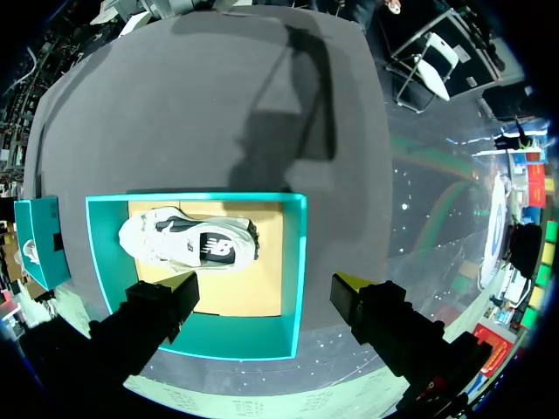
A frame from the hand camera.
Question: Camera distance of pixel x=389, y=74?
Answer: 113.6 centimeters

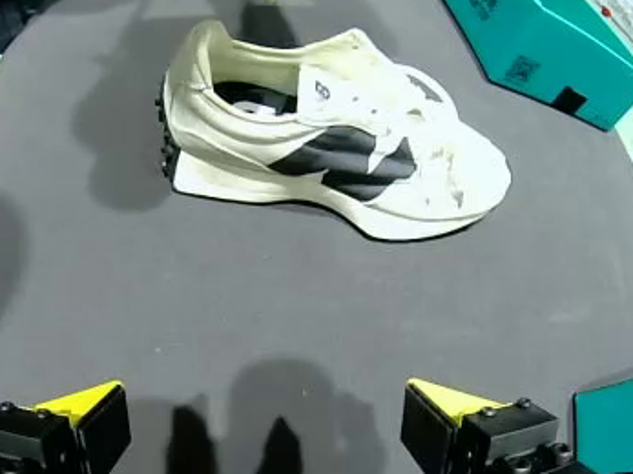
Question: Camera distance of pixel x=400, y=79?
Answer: 25.8 centimeters

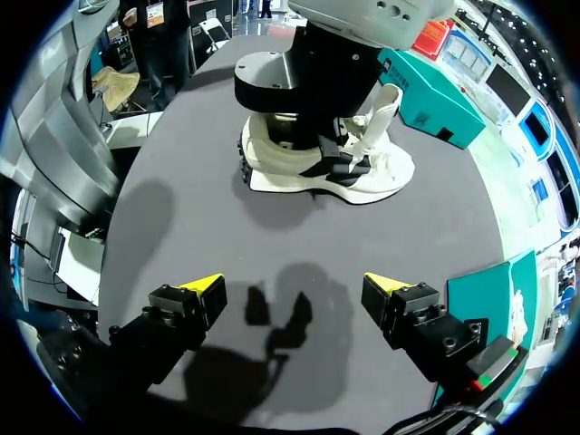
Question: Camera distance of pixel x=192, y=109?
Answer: 35.2 centimeters

